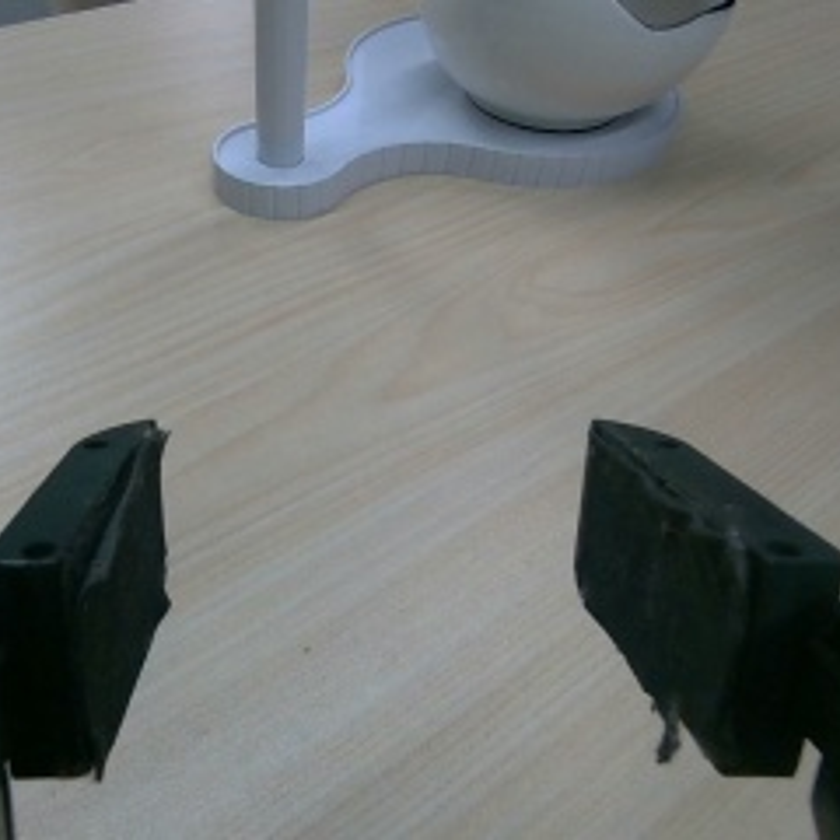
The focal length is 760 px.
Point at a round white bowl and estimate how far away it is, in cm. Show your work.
Pixel: (554, 61)
Edge pixels: (442, 64), (694, 64)
Apparent span = 694 - 442 = 252 px
True span ~ 10.3 cm
Distance from the camera = focal length * true span / apparent span = 760 * 10.3 / 252 = 31.1 cm
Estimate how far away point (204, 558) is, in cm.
20.5
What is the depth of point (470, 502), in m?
0.22
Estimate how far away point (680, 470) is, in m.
0.09
